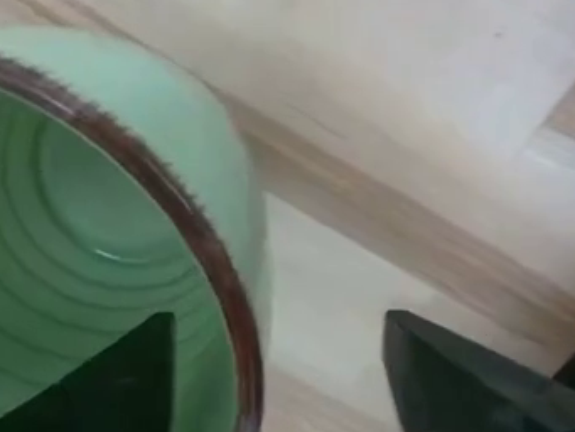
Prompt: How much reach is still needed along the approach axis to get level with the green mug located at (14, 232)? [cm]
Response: approx. 5 cm

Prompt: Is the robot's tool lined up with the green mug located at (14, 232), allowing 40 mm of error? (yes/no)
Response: no

